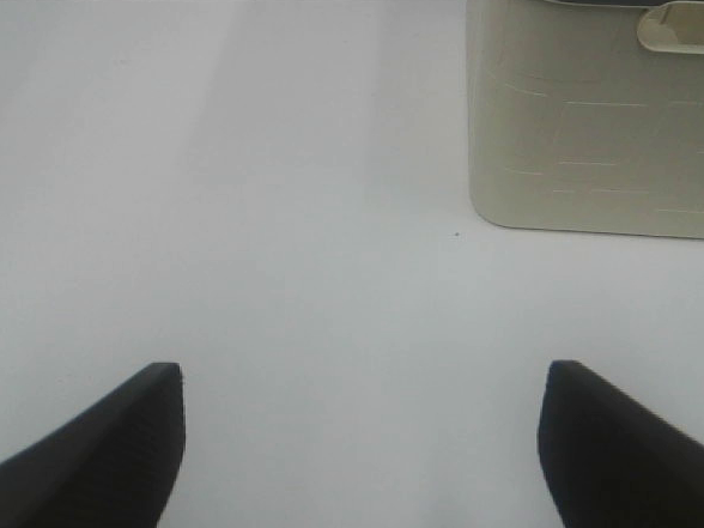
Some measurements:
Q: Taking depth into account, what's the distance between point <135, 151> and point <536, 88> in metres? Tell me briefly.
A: distance from point <135, 151> to point <536, 88> is roughly 0.336 meters
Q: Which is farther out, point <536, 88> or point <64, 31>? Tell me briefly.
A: Measured from the camera, the farther of point <536, 88> and point <64, 31> is point <64, 31>.
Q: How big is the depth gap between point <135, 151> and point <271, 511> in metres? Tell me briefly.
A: The camera's distance to point <135, 151> is greater than its distance to point <271, 511> by 0.182 meters.
